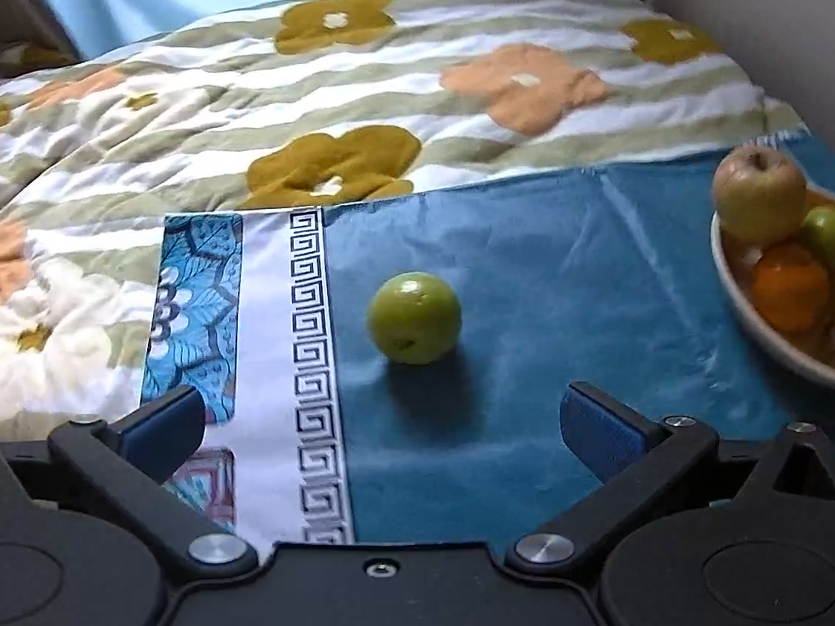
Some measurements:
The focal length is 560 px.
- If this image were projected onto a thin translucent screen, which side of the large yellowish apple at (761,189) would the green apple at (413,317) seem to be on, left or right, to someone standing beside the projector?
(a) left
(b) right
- a
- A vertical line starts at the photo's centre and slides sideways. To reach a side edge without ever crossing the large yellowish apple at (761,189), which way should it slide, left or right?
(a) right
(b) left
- b
